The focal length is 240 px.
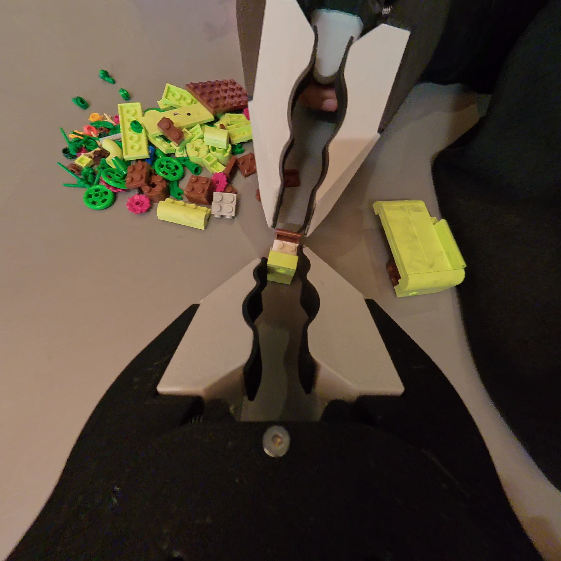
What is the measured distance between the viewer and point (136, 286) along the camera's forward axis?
0.15 m

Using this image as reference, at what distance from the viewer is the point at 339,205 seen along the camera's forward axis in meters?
0.18

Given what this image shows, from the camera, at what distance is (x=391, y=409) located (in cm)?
6.0

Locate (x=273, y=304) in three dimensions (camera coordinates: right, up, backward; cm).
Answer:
(-0.5, -1.6, -15.6)

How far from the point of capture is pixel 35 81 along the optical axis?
0.19 m

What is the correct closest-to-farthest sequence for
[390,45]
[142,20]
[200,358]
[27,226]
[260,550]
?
1. [260,550]
2. [200,358]
3. [390,45]
4. [27,226]
5. [142,20]

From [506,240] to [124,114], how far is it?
0.28 m

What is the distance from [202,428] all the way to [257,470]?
0.01 m

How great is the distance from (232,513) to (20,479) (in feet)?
0.51

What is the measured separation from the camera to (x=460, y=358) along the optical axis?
0.16 metres

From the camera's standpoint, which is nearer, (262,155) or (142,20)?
(262,155)

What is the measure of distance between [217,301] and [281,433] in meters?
0.06

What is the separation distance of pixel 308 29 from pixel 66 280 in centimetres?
19.0

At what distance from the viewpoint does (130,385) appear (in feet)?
0.21

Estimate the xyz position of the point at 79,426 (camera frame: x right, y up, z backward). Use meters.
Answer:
(-0.108, -0.078, -0.127)

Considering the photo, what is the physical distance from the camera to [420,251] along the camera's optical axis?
147mm

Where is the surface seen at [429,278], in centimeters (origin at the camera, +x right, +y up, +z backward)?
(9.0, 0.1, -14.2)

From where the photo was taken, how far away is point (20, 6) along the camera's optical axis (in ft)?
0.68

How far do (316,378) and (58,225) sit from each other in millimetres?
192

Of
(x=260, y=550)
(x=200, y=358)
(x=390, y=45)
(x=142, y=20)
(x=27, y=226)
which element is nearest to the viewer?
(x=260, y=550)

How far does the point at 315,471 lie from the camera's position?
4.6cm

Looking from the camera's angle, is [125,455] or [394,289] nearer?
[125,455]
